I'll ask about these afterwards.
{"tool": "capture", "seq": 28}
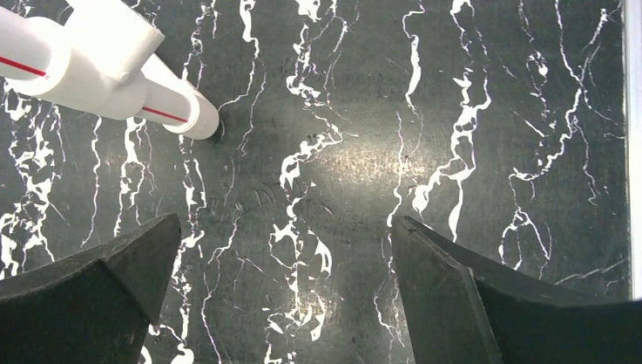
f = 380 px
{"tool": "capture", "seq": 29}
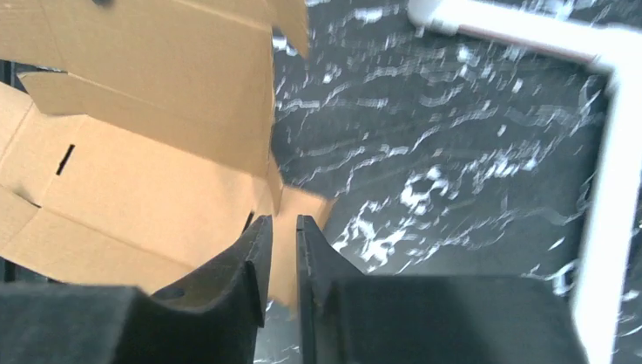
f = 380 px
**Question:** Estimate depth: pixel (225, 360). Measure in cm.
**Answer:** The depth at pixel (225, 360) is 6.2 centimeters.

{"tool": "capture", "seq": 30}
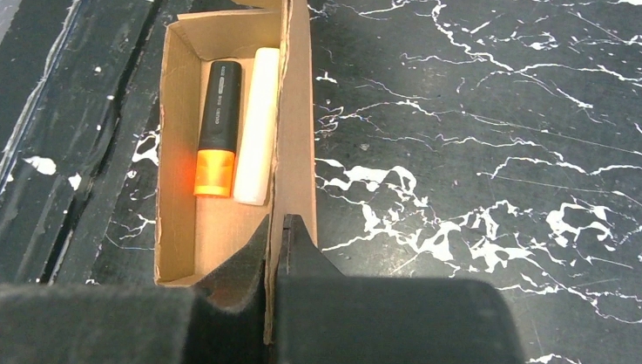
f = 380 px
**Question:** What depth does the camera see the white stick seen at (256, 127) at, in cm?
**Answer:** Along the camera's viewing axis, the white stick seen at (256, 127) is 25.8 centimeters out.

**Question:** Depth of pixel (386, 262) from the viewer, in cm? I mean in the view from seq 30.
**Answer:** Pixel (386, 262) lies at roughly 26.6 centimeters from the camera.

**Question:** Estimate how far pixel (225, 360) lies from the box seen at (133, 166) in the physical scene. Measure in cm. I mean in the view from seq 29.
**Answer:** Measured in 3D, the distance from the box seen at (133, 166) to pixel (225, 360) is 30.3 centimeters.

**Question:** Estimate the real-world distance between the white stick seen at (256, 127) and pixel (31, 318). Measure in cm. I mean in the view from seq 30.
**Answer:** The distance from the white stick seen at (256, 127) to pixel (31, 318) is 23.3 centimeters.

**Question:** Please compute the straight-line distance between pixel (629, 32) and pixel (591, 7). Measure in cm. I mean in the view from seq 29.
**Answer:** Measured in 3D, the distance from pixel (629, 32) to pixel (591, 7) is 6.2 centimeters.

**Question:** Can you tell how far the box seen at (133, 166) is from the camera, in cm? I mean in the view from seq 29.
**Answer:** Looking through the camera, the box seen at (133, 166) is about 32.2 centimeters away.

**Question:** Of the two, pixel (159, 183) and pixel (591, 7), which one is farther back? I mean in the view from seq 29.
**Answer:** Of the two, pixel (159, 183) and pixel (591, 7), the farther is pixel (591, 7).

